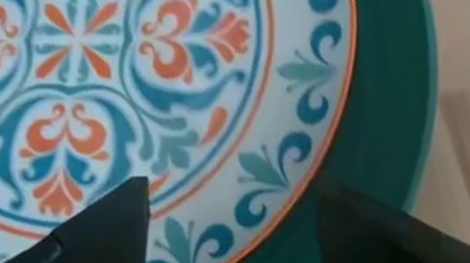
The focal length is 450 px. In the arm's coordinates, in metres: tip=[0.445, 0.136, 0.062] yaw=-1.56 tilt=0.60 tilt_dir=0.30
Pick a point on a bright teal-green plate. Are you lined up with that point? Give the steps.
Bright teal-green plate: at (388, 82)
Where the gripper would land if lowered vertically: (262, 201)
Offset right in the picture ≈ 0.041 m
Offset up in the picture ≈ 0.037 m
Picture right, in the arm's axes = (cos(yaw), sin(yaw)) = (cos(-1.56), sin(-1.56)) = (0.011, -1.000)
Picture up, in the arm's axes = (-sin(yaw), cos(yaw)) = (1.000, 0.011)
Move = offset right · picture right + offset up · picture up = 0.041 · (0.011, -1.000) + 0.037 · (1.000, 0.011) = (0.037, -0.041) m
Goal = tip + move = (0.445, 0.136) + (0.037, -0.041) = (0.482, 0.095) m
Distance to move = √(0.037² + (-0.041)²) = 0.055 m
Lined up (within 0.02 m)? 0.055 ≥ 0.02, so no
